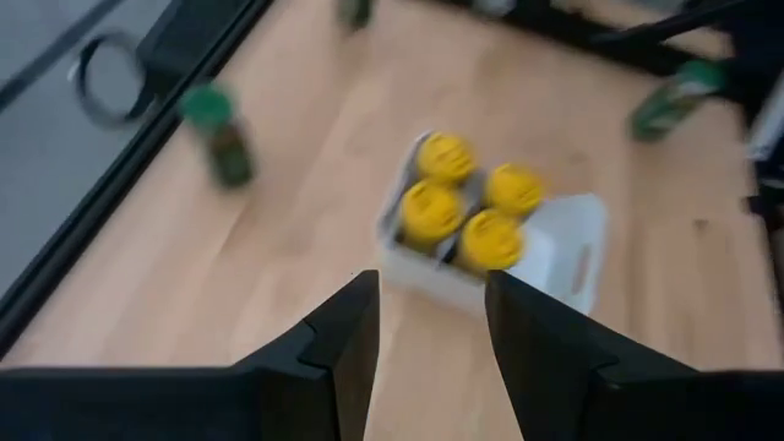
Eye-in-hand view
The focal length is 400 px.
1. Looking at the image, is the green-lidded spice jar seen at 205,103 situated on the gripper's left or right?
left
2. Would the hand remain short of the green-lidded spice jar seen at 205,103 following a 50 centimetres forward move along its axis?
no
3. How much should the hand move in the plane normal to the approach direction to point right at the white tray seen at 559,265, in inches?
6.3 inches to the right; 5.0 inches down
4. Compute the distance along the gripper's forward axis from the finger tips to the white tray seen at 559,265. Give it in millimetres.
280 millimetres
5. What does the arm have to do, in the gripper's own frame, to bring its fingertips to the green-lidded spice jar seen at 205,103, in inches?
6.8 inches to the left; 1.5 inches up; 9.9 inches forward
